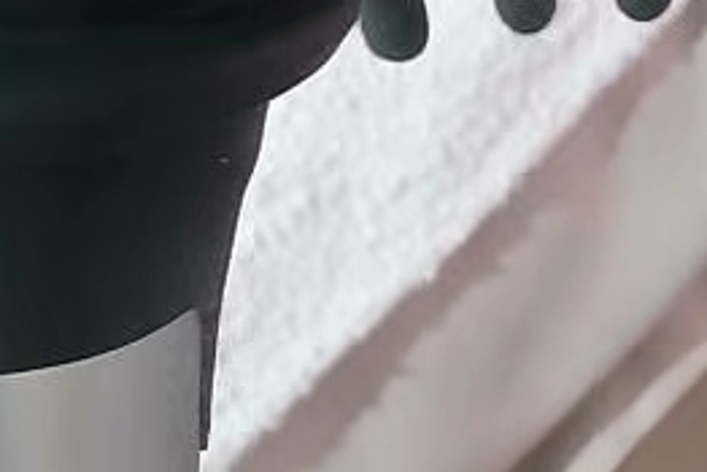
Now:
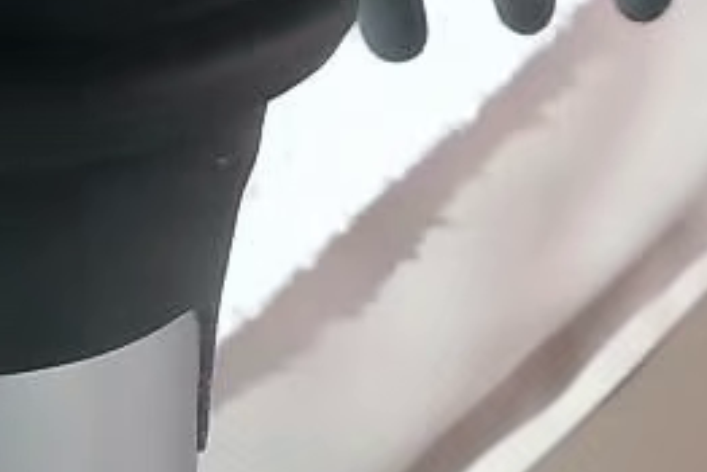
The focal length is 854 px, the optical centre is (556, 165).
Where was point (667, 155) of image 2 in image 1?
[618, 290]
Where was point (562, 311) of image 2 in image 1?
[522, 441]
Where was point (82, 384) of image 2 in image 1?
on the gripper
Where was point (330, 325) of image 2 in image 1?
out of view
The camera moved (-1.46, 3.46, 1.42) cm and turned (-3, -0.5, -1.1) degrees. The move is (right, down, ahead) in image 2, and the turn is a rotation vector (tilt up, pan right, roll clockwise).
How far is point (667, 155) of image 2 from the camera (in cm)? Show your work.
Match in image 1: (618, 290)
Lens distortion: small
Corrected for the turn = (618, 290) rotated by (3, 0.5, 1.1) degrees = (623, 246)
Shift in y = 246 - 155 = 91 px
Pixels from centre = 246 - 165 = 81 px
Depth = (focal length × move down - pixels from centre × move ahead) / shift = (854 × 3.46 - 81 × 1.42) / 91 = (2954.84 - 115.02) / 91 = 2839.82 / 91 = 31.2 cm
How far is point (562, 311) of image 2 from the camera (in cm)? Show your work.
Match in image 1: (522, 441)
Lens distortion: small
Corrected for the turn = (522, 441) rotated by (3, 0.5, 1.1) degrees = (525, 392)
Shift in y = 392 - 311 = 81 px
Pixels from centre = 392 - 165 = 227 px
Depth = (focal length × move down - pixels from centre × move ahead) / shift = (854 × 3.46 - 227 × 1.42) / 81 = (2954.84 - 322.34) / 81 = 2632.5 / 81 = 32.5 cm
